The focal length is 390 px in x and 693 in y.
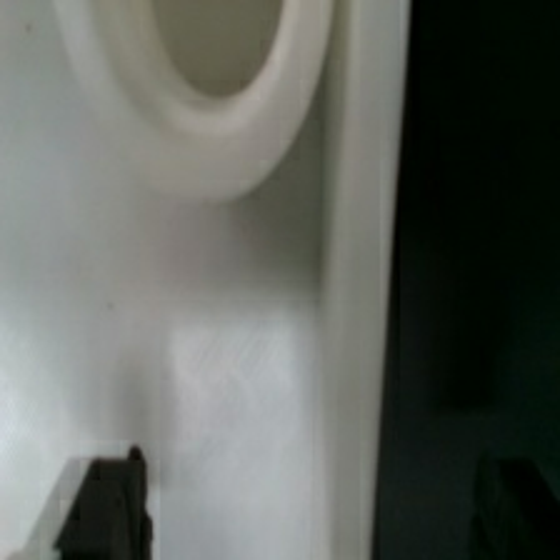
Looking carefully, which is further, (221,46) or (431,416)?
(431,416)

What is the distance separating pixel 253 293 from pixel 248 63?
0.096ft

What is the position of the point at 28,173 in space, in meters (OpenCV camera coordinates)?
(-0.055, -0.012, 0.086)

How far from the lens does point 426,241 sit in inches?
3.45

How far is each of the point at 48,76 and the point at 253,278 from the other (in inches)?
1.93

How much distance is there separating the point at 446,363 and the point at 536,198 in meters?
0.029

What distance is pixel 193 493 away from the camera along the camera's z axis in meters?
0.104

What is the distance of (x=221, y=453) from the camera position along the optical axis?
0.333 feet

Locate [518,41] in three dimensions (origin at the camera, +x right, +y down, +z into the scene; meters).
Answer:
(0.050, -0.028, 0.084)

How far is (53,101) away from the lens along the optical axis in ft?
0.273

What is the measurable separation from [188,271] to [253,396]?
0.078 ft

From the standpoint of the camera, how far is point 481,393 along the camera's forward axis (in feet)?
0.331

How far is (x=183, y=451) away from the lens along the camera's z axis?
0.101m

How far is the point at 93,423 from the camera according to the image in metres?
0.099

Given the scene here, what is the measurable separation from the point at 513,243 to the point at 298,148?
2.07 inches

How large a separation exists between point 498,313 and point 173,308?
0.078 metres

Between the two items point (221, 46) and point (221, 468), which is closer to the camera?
point (221, 46)

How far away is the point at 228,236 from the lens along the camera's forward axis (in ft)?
0.296

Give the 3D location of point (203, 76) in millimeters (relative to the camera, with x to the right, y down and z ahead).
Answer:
(-17, -23, 83)

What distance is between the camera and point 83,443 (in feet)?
0.328
